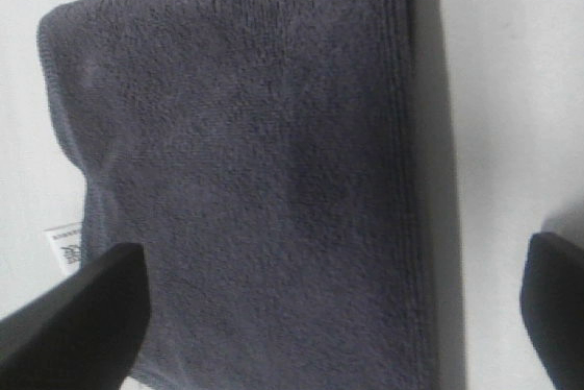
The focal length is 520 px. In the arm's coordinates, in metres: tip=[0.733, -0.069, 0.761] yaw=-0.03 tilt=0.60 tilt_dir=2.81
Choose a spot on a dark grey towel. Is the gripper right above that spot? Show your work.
Dark grey towel: at (227, 97)
Going straight down, the gripper lands at: (352, 264)
Offset right in the image: about -0.039 m
Offset up in the image: about 0.038 m
Image right, in the arm's axes = (cos(yaw), sin(yaw)) = (cos(-0.03), sin(-0.03)) = (1.000, -0.030)
Image up, in the arm's axes = (-sin(yaw), cos(yaw)) = (0.030, 1.000)
Move = offset right * image right + offset up * image up = -0.039 * (1.000, -0.030) + 0.038 * (0.030, 1.000) = (-0.038, 0.039) m
New position = tip + move = (0.733, -0.069) + (-0.038, 0.039) = (0.695, -0.030) m
Length of the move = sqrt((-0.038)^2 + 0.039^2) = 0.054 m
Lined up (within 0.02 m)? 0.054 >= 0.02, so no
